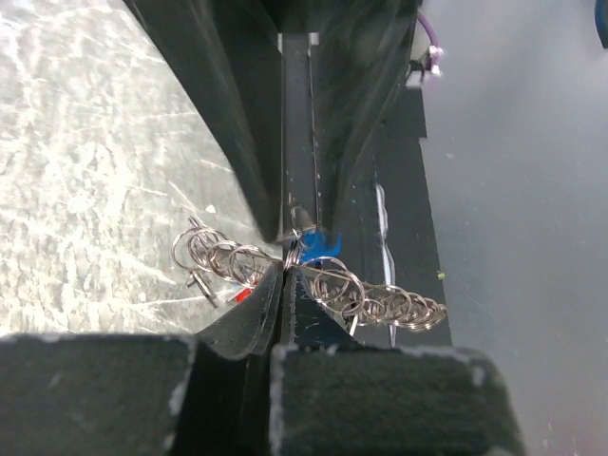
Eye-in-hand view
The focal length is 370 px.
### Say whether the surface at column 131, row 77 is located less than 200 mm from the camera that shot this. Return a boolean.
false

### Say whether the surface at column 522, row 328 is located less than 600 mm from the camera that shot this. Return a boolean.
true

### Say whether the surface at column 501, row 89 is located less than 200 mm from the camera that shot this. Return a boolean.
false

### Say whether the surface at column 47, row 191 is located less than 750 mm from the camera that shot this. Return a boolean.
true

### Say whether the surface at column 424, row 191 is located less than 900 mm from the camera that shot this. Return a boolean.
true

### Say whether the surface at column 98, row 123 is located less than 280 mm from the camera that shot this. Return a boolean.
false

